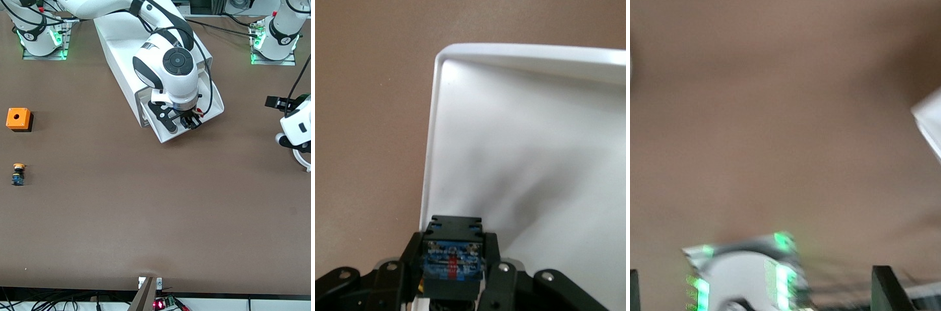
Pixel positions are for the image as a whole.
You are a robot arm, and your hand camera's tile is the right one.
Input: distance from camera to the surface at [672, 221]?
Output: Approximately 0.672 m.
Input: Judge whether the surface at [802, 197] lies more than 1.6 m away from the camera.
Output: No
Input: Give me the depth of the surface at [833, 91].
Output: Estimated at 0.529 m.
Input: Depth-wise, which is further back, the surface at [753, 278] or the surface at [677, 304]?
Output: The surface at [677, 304] sits farther back.
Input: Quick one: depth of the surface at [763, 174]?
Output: 0.616 m, roughly.
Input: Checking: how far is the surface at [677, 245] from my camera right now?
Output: The surface at [677, 245] sits about 0.713 m away.
